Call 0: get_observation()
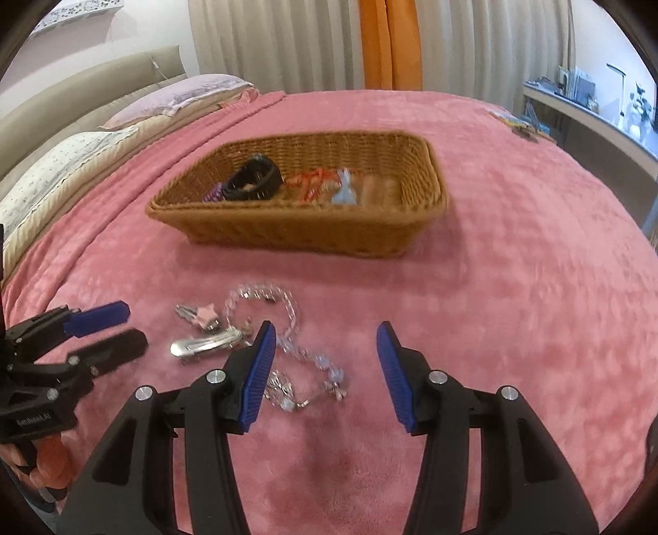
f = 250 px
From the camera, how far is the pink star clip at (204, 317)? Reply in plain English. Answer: 17.5 cm.
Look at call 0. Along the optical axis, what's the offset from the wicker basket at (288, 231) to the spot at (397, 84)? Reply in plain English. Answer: Around 124.4 cm deeper.
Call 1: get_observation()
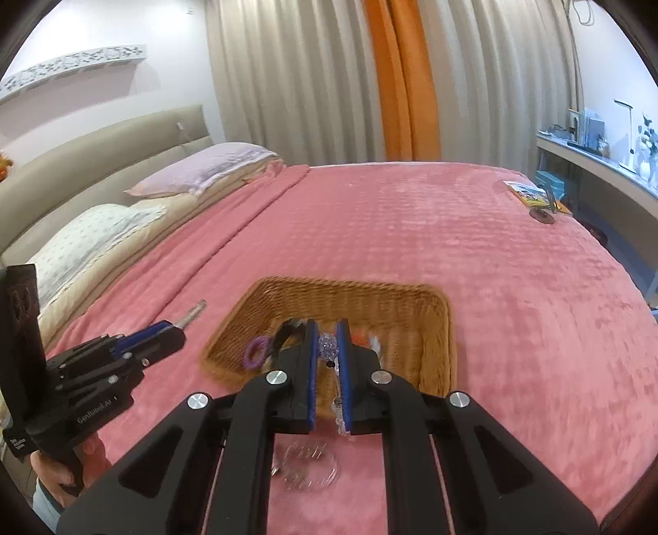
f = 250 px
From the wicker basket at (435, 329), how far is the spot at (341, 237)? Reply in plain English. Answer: I'd say 35.9 cm.
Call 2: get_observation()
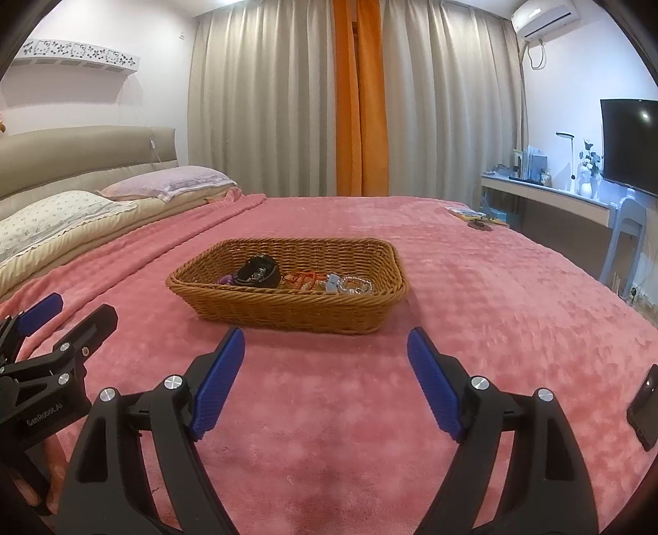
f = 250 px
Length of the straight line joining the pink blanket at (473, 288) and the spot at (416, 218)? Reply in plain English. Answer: Somewhere around 53.0 cm.
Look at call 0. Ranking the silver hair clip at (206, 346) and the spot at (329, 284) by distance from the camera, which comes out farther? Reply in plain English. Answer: The spot at (329, 284) is farther.
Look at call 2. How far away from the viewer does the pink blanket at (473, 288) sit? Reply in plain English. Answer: The depth is 35.7 cm.
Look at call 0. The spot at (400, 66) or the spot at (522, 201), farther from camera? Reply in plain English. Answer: It's the spot at (400, 66).
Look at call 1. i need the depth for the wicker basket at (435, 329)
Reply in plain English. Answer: Roughly 28.6 cm from the viewpoint.
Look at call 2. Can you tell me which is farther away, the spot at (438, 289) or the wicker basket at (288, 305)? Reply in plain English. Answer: It would be the spot at (438, 289).
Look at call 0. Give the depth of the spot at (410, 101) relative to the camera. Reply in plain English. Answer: Approximately 75.3 cm.
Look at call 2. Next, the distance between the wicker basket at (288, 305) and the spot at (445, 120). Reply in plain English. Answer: Close to 216.8 cm.
